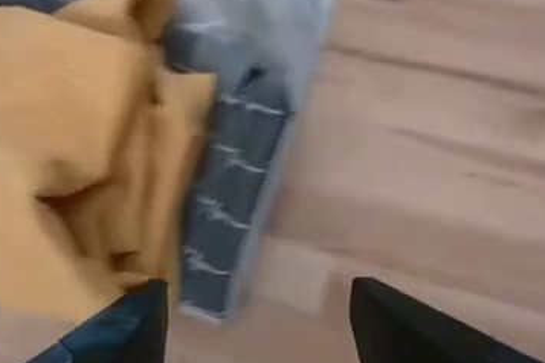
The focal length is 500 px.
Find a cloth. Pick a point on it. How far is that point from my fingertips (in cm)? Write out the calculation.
Where the fingertips would meet: pixel (268, 301), depth ~ 10.9 cm
Cloth: pixel (40, 130), depth ~ 24.3 cm
Ahead = object depth - fingertip depth = 24.3 - 10.9 = 13.4 cm
Right of the fingertips ~ -9.9 cm
Down from the fingertips ~ -6.1 cm
Straight-line distance = sqrt(ahead**2 + right**2 + down**2) = sqrt(13.4**2 + (-9.9)**2 + (-6.1)**2) = 17.7 cm
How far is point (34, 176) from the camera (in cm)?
22.5
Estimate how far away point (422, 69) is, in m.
0.310
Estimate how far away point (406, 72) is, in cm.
31.2
